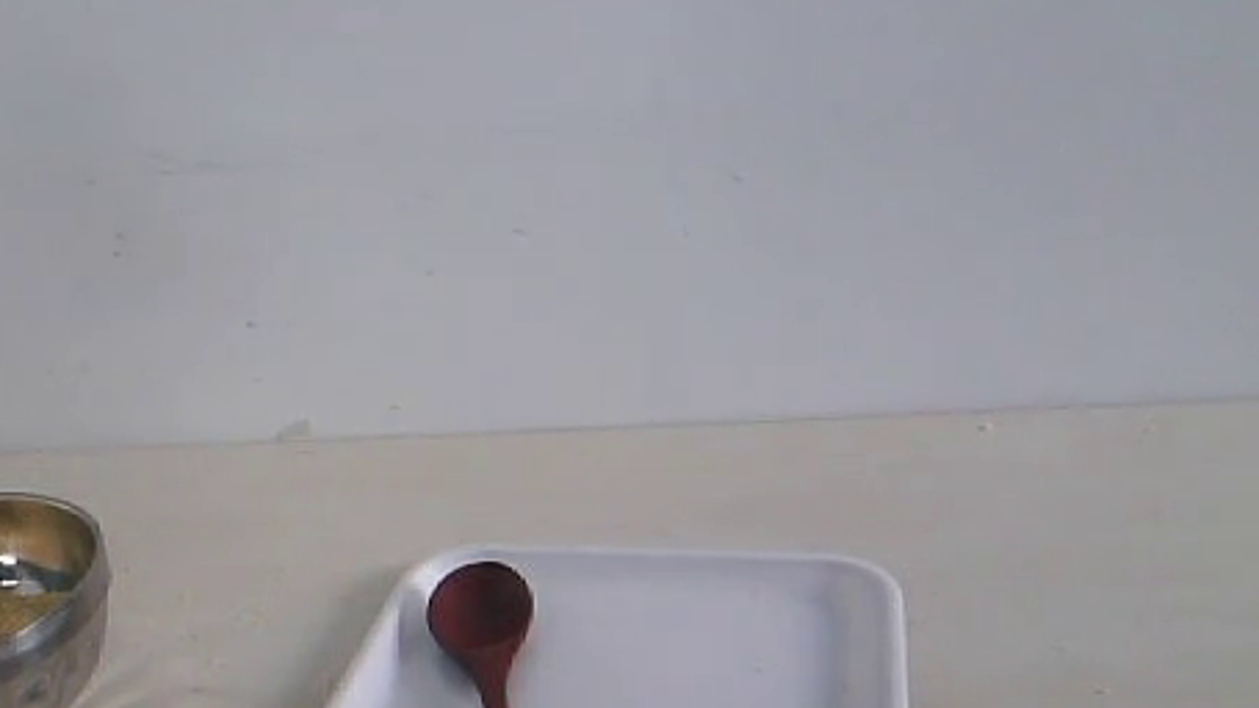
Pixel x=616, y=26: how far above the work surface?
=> around 20.0 centimeters
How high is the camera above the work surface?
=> around 29.3 centimeters
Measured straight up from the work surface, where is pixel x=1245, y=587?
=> around 0.0 centimeters
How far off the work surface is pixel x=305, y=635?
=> around 0.0 centimeters
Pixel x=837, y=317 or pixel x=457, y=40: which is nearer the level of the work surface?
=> pixel x=837, y=317
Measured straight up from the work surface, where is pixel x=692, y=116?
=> around 15.8 centimeters
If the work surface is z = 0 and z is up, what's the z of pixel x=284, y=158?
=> around 15.4 centimeters
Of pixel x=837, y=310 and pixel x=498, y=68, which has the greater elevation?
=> pixel x=498, y=68
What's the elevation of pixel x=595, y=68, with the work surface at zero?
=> around 18.3 centimeters
